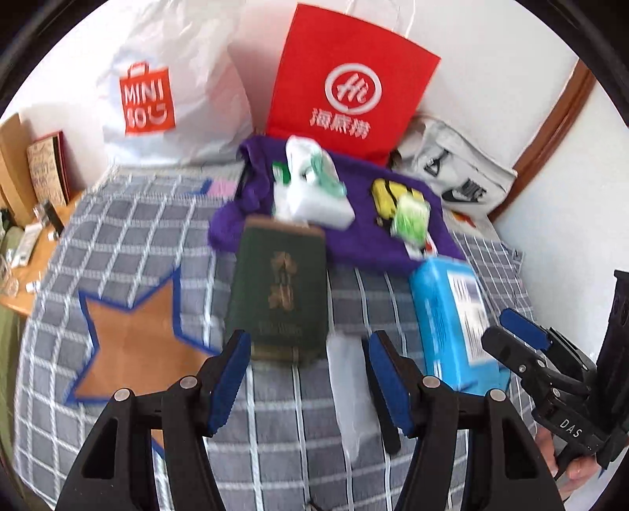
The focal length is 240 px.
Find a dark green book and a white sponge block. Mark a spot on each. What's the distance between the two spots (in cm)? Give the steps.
Dark green book: pixel (279, 291), depth ≈ 18.5 cm
White sponge block: pixel (319, 204), depth ≈ 27.9 cm
Gap across the image ≈ 10.1 cm
Depth gap = 27.9 − 18.5 = 9.4 cm
Straight-line distance = √(gap across the image² + depth gap²) = √(10.1² + 9.4²) = 13.8 cm
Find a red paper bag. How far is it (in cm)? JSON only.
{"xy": [346, 90], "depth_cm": 28.2}
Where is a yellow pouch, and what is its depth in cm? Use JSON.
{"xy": [387, 193], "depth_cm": 36.4}
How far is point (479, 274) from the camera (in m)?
0.383
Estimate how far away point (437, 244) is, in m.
0.363
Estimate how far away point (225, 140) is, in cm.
29.9
